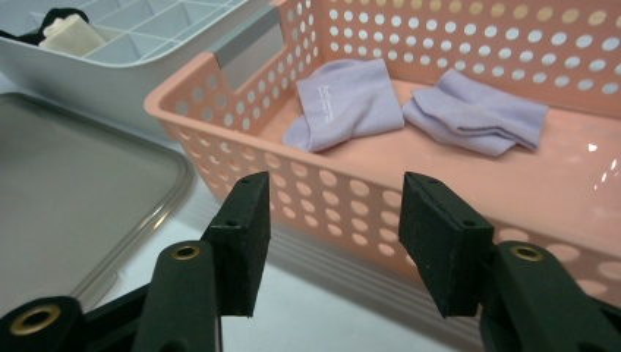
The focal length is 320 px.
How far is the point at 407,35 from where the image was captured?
0.907 ft

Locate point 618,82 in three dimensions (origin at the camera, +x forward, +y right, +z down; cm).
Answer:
(22.8, 22.3, -6.7)

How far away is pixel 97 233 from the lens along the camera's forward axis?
0.222m

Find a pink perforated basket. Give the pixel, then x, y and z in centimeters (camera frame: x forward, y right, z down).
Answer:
[242,147], at (15.8, -3.3, -1.5)

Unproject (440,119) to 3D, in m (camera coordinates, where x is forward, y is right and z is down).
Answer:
(0.228, 0.094, -0.041)

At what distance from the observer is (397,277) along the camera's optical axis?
0.592 ft

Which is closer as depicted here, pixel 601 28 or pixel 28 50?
pixel 601 28

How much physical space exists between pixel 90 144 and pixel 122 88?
0.085 meters

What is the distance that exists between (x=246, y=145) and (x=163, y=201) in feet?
0.394

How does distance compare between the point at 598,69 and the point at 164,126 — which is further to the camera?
the point at 598,69

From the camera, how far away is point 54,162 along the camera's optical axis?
0.278 meters

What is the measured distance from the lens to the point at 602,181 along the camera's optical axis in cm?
20.6

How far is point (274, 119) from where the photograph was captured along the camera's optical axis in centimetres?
28.1

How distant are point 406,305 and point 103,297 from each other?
0.178 metres

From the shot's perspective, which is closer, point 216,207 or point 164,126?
point 164,126

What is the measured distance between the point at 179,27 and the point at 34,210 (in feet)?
0.790

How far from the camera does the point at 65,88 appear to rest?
11.63 inches

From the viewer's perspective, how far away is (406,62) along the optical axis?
0.293m
